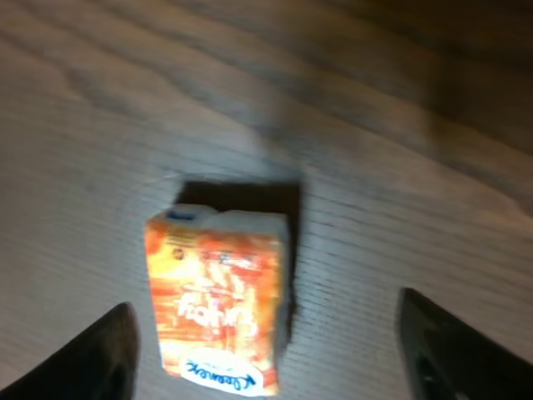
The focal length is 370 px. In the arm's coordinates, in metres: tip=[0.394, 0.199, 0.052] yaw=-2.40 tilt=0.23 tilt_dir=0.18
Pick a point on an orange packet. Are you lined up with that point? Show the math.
Orange packet: pixel (213, 251)
Spot straight below the gripper: (276, 268)
Error right in the image: about -0.022 m
Error up in the image: about 0.005 m
Image right, in the arm's axes = (cos(yaw), sin(yaw)) = (cos(-2.40), sin(-2.40)) = (-0.737, -0.675)
Image up, in the arm's axes = (-sin(yaw), cos(yaw)) = (0.675, -0.737)
Move = error right * image right + error up * image up = -0.022 * (-0.737, -0.675) + 0.005 * (0.675, -0.737) = (0.020, 0.011) m
Target = tip + move = (0.394, 0.199) + (0.020, 0.011) = (0.414, 0.210) m
Distance to move = sqrt(0.020^2 + 0.011^2) = 0.023 m
Lined up (within 0.02 m)? 0.023 >= 0.02, so no
